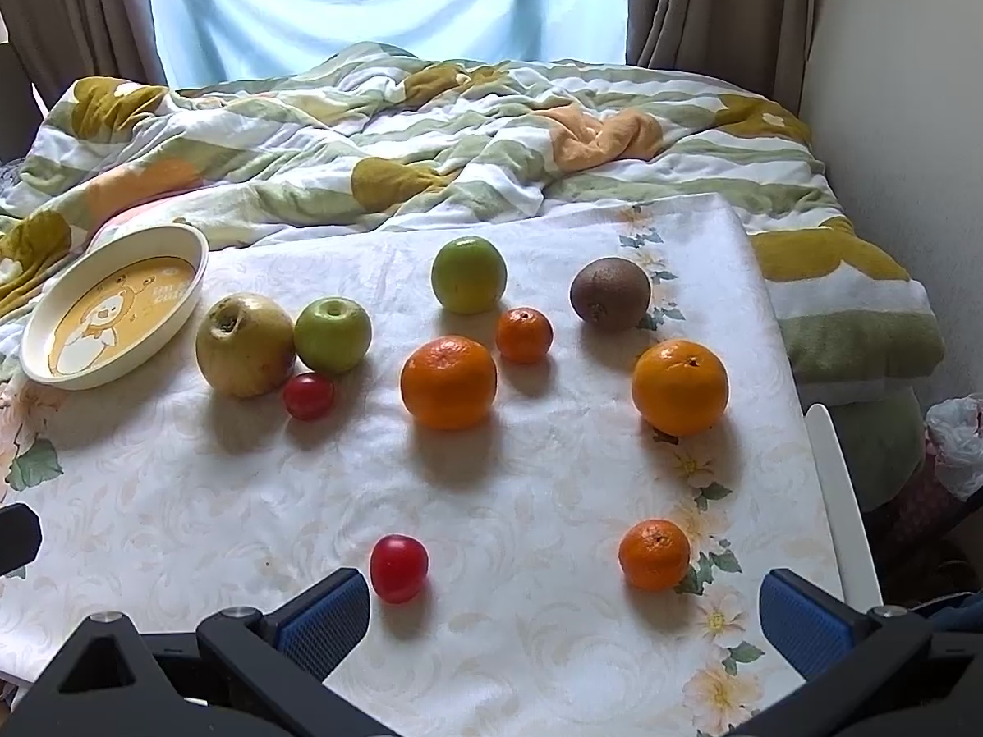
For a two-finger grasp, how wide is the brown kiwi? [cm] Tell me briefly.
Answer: Maybe 5.1 cm.
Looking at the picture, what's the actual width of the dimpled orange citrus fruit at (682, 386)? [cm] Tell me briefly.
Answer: Roughly 5.5 cm.
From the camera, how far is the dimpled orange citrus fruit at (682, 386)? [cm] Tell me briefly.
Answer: Maybe 33.1 cm.
